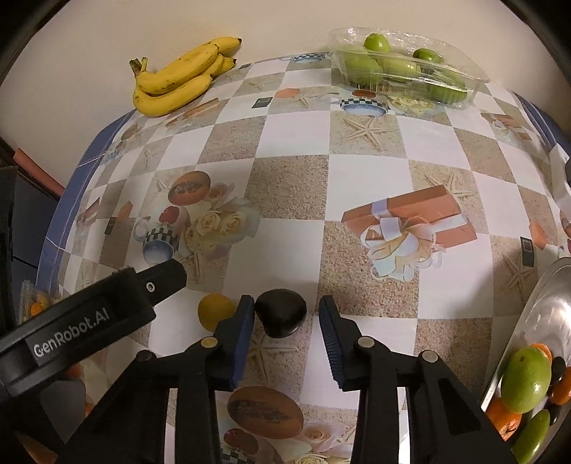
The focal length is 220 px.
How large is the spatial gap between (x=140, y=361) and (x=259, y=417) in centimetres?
9.4

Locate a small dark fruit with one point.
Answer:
(281,312)

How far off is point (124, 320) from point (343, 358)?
8.3cm

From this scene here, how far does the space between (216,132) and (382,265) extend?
0.707 feet

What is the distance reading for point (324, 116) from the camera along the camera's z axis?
0.18m

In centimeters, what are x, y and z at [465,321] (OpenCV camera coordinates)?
(11.9, 5.0, 10.1)

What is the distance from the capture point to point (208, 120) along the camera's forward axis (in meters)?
0.23

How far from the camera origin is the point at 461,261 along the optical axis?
0.375 feet

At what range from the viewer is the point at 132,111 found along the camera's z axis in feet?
1.23

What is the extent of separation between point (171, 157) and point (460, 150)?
312 millimetres

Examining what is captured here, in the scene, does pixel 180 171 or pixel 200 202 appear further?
pixel 180 171

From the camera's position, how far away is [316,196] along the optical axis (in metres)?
0.16

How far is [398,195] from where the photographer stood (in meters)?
0.14

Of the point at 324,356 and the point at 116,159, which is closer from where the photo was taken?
the point at 324,356

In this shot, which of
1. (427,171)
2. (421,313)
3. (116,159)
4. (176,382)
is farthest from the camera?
(116,159)

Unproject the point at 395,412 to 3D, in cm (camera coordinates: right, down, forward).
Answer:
(3.2, 4.8, 4.3)

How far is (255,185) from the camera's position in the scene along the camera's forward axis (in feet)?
0.57

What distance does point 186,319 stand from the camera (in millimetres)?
149
